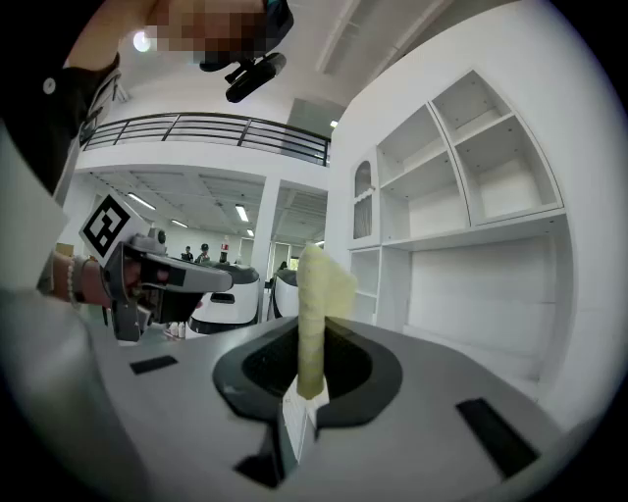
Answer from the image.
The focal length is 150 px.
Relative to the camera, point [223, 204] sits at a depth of 342.8 cm.
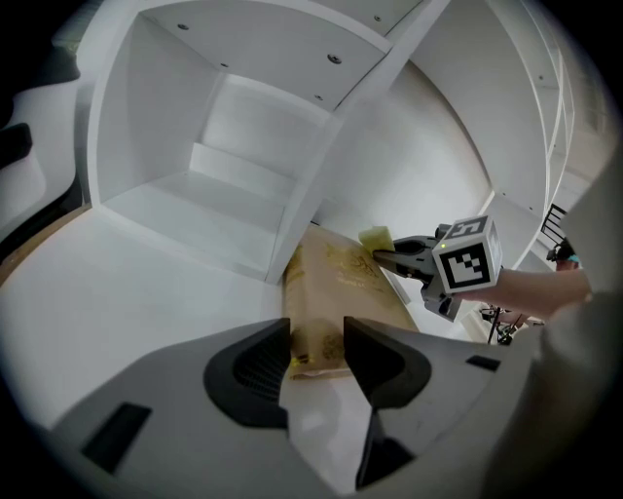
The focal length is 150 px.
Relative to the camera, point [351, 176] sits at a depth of 35.5 cm.
